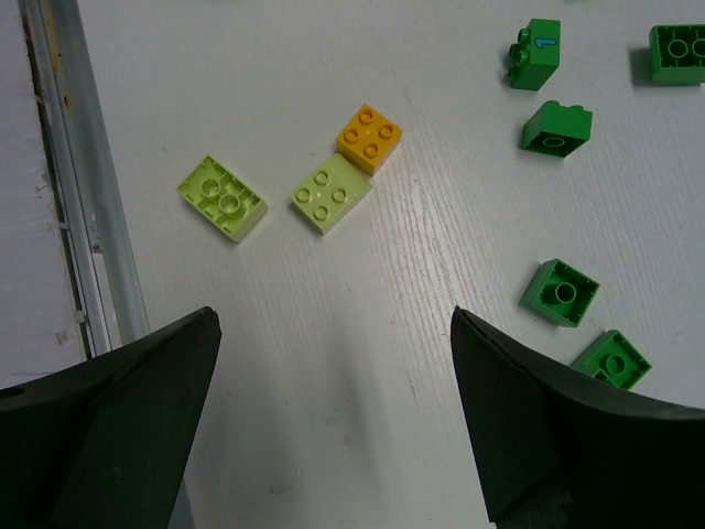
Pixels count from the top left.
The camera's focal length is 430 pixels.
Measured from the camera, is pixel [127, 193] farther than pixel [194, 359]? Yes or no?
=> yes
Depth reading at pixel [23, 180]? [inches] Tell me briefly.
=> It's about 11.4 inches away.
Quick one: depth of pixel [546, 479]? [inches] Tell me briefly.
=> It's roughly 3.1 inches from the lens.
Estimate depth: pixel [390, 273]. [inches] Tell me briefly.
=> I'd say 11.3 inches.
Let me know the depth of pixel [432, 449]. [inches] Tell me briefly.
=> Roughly 10.8 inches.
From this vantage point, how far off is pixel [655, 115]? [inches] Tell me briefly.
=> It's 11.9 inches away.
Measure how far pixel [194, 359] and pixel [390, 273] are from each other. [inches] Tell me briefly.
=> Just about 7.0 inches.
